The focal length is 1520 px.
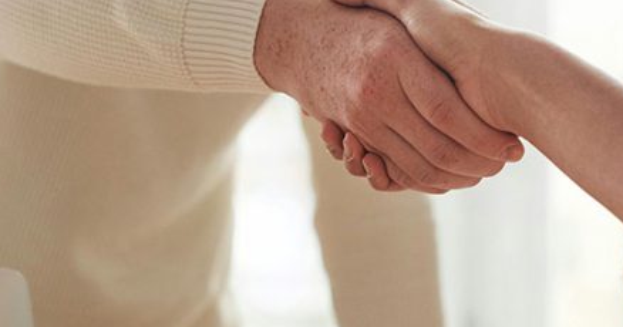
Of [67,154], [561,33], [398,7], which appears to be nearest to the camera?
[398,7]

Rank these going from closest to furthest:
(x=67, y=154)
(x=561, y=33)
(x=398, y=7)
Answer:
(x=398, y=7)
(x=67, y=154)
(x=561, y=33)

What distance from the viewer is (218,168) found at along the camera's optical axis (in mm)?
1725

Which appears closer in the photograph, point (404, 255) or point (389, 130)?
point (389, 130)

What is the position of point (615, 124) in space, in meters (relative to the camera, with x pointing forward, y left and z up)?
(0.99, -0.20, 0.03)

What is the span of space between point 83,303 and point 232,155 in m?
0.27

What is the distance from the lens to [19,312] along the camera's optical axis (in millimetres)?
1110

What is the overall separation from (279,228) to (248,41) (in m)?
1.46

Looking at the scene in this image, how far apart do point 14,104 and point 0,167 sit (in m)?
0.07

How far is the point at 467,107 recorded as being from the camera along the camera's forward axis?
124 cm

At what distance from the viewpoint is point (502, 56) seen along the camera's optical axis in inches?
46.4

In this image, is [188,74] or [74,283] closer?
[188,74]

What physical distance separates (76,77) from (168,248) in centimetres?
39

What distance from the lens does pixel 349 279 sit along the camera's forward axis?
1.71m

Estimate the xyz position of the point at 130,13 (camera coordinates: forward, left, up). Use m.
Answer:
(1.30, 0.15, 0.13)

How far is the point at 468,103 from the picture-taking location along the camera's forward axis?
1.24 m

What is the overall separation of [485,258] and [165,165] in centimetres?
116

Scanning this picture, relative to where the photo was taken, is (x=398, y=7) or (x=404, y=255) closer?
(x=398, y=7)

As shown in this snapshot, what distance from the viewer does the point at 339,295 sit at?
173 centimetres

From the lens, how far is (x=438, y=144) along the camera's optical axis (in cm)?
128

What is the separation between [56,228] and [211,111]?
0.69ft

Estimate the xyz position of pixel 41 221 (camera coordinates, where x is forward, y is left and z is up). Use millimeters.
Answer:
(1605, 282, -60)

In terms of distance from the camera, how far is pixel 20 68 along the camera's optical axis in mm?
1581
